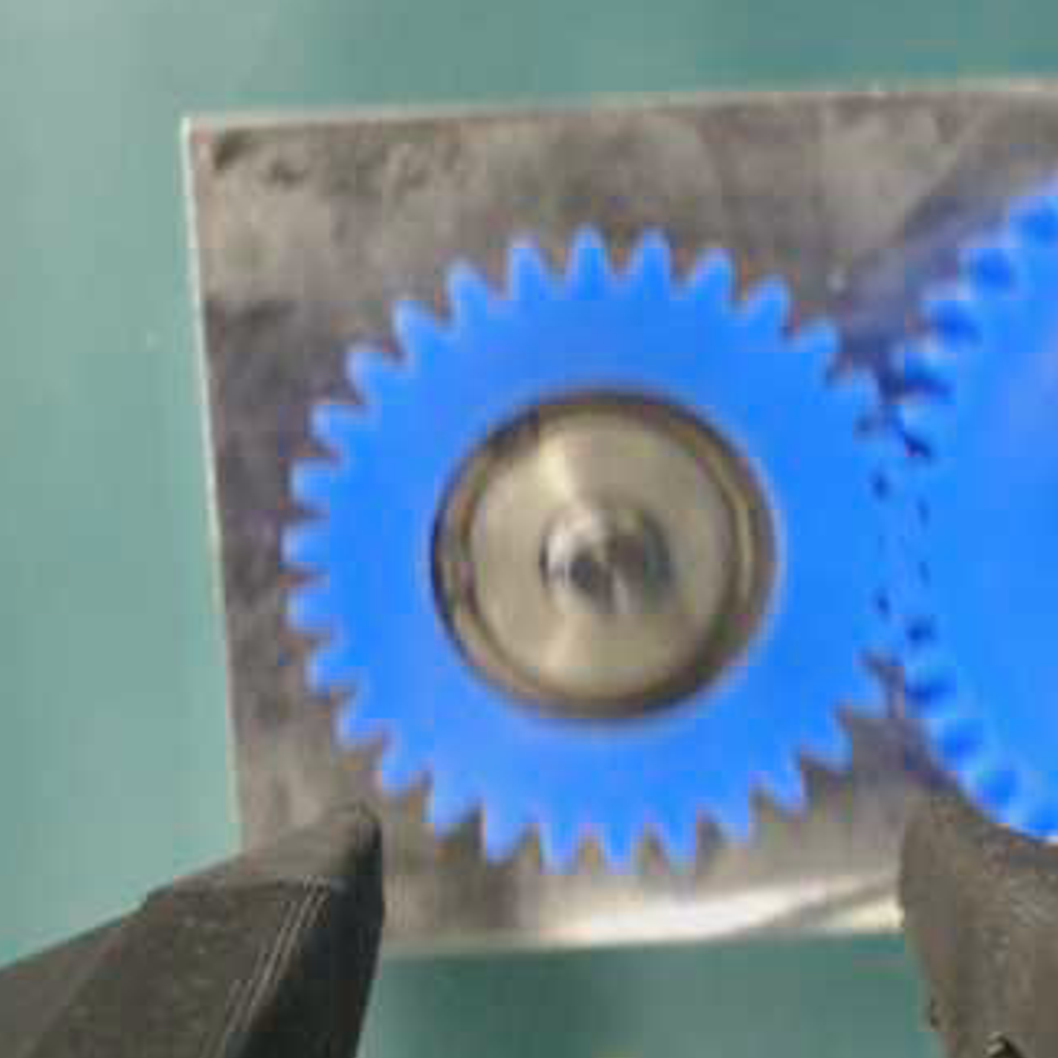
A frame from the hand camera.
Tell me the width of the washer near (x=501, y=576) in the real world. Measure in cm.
3.5 centimetres

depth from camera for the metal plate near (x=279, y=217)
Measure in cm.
24.6 centimetres

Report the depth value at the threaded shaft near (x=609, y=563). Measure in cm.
20.1 centimetres

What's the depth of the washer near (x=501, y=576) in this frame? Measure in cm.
21.4 centimetres

